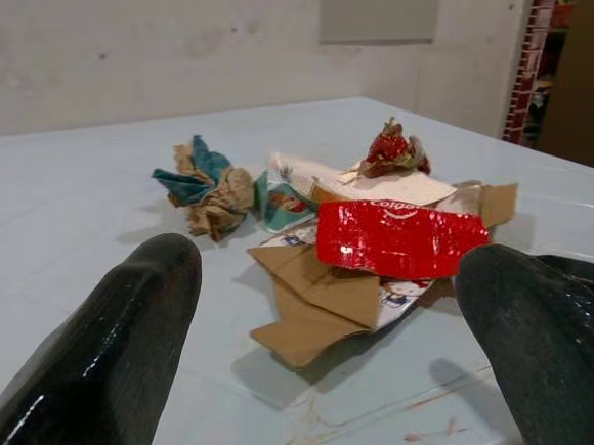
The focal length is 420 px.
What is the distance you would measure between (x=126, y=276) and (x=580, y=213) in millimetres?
438

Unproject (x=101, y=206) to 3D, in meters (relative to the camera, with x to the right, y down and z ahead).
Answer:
(-0.194, -0.016, 0.408)

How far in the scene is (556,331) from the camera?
68 millimetres

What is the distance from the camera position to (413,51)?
919 millimetres

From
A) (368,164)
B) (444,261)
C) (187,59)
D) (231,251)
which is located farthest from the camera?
(187,59)

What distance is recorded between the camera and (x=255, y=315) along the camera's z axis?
0.254 metres

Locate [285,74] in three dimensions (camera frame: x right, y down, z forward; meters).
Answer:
(-0.025, -0.313, 0.867)

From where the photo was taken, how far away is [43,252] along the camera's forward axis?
1.078 ft

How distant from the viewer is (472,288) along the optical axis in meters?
0.096

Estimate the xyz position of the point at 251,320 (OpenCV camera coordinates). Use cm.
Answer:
(-2.8, 6.0, 24.9)

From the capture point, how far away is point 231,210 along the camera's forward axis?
0.335 metres

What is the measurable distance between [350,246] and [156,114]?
70.3 centimetres

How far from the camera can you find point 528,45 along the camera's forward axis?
100.2 centimetres

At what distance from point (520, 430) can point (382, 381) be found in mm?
133

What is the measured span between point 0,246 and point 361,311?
0.303 m

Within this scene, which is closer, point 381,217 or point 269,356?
point 269,356

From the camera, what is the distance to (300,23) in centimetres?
84.7

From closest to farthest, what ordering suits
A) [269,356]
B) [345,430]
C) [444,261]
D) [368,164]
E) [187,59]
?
[345,430] → [269,356] → [444,261] → [368,164] → [187,59]

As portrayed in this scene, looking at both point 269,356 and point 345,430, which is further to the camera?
point 269,356

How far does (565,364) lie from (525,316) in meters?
0.012

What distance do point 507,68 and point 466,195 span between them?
0.856 meters

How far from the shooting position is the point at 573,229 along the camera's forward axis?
0.358 metres

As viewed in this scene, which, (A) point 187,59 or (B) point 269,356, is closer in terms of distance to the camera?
(B) point 269,356
